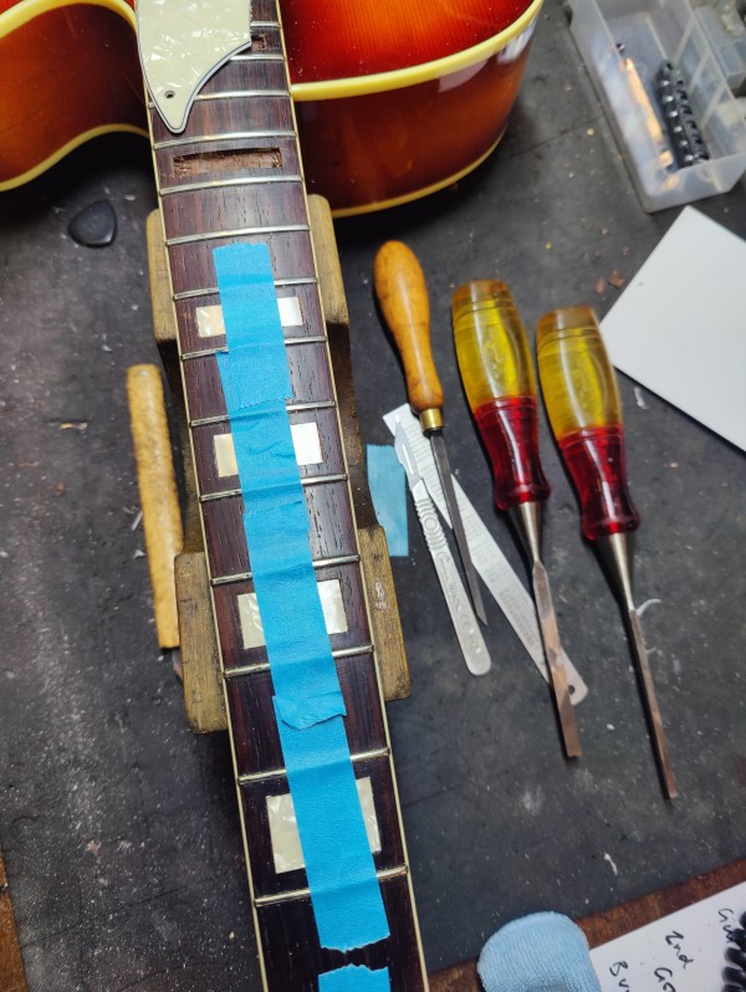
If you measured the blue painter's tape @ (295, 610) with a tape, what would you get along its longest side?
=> 0.217 meters
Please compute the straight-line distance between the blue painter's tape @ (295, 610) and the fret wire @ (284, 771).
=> 0.048 meters
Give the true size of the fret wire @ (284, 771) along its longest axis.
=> 0.047 meters
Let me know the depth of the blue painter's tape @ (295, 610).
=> 0.350 meters
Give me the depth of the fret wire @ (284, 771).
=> 0.345 meters
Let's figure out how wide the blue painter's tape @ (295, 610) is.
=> 0.017 meters
